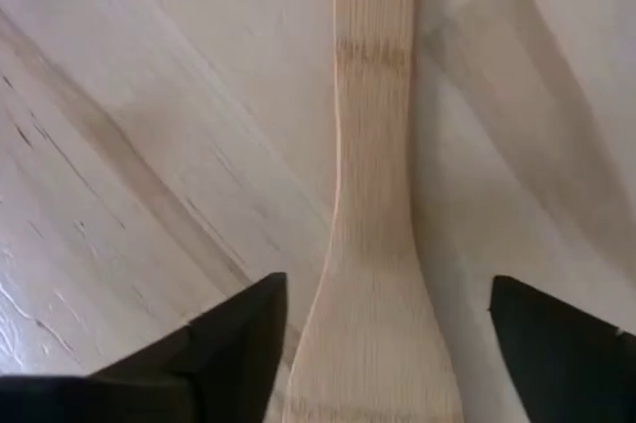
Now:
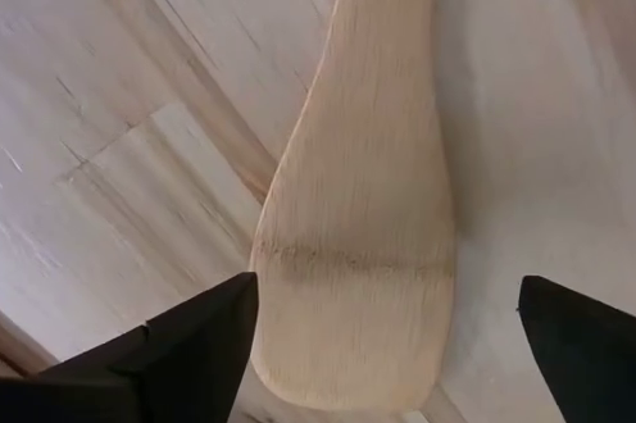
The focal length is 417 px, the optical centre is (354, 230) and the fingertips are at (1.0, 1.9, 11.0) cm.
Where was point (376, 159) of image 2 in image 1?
[377, 331]
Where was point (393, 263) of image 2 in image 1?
[406, 416]
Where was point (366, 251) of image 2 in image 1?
[381, 408]
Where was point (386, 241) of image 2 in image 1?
[394, 401]
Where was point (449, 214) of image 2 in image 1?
[450, 367]
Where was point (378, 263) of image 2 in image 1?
[393, 417]
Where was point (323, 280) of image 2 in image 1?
out of view
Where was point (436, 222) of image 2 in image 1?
[440, 375]
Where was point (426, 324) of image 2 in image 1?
out of view
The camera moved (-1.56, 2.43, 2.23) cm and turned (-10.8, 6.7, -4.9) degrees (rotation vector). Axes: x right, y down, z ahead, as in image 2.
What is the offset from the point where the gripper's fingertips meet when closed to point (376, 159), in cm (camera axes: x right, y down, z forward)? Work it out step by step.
Match in image 1: (377, 331)
Lens distortion: small
Corrected for the turn = (377, 331) rotated by (10.8, -6.7, 4.9) degrees = (323, 250)
Parallax in y = 250 - 159 = 91 px
Pixels from centre = 250 - 230 = 20 px
Depth = (focal length · move down - pixels from centre · move ahead) / parallax = (417 · 2.43 - 20 · 2.23) / 91 = (1013.31 - 44.6) / 91 = 968.71 / 91 = 10.6 cm
Right of the camera = (x - centre x) · depth / focal length = (376 - 354) · 10.6 / 417 = 0.6 cm
Down from the camera = (y - centre y) · depth / focal length = (159 - 230) · 10.6 / 417 = -1.8 cm
Offset = (right, down, depth) - fingertips = (0.6, -1.8, 10.6) - (1.0, 1.9, 11.0) = (-0.4, -3.7, -0.4) cm
Between the fingers? no
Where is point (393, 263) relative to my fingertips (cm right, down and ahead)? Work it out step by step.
Match in image 1: (406, 416)
Lens distortion: small
Corrected for the turn = (406, 416) rotated by (10.8, -6.7, 4.9) degrees = (343, 329)
Parallax in y = 329 - 263 = 66 px
Pixels from centre = 329 - 230 = 99 px
Depth = (focal length · move down - pixels from centre · move ahead) / parallax = (417 · 2.43 - 99 · 2.23) / 66 = (1013.31 - 220.77) / 66 = 792.54 / 66 = 12.0 cm
Right of the camera = (x - centre x) · depth / focal length = (393 - 354) · 12.0 / 417 = 1.1 cm
Down from the camera = (y - centre y) · depth / focal length = (263 - 230) · 12.0 / 417 = 0.9 cm
Offset = (right, down, depth) - fingertips = (1.1, 0.9, 12.0) - (1.0, 1.9, 11.0) = (0.1, -1.0, 1.0) cm
Between the fingers? maybe
